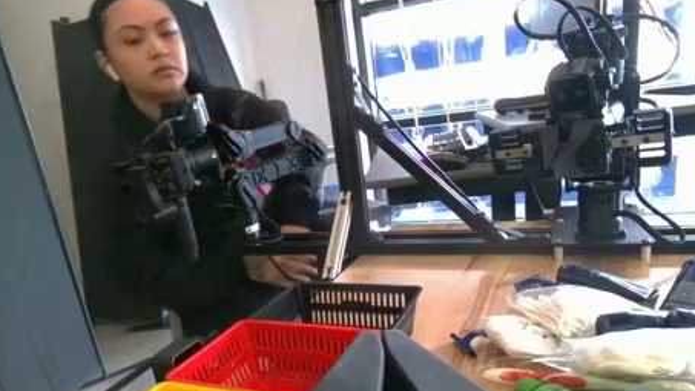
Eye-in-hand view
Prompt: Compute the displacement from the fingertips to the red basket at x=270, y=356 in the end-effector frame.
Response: 79 millimeters left, then 199 millimeters down, then 323 millimeters forward.

